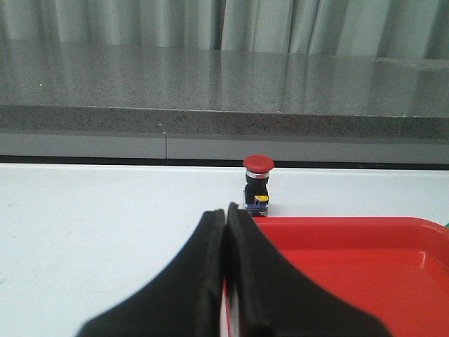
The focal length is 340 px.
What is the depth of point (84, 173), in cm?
53.2
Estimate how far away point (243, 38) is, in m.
1.054
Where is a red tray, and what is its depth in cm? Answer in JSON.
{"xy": [384, 265], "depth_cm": 37.9}
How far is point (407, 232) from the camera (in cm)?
40.0
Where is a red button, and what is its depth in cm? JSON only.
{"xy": [256, 163], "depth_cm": 42.4}
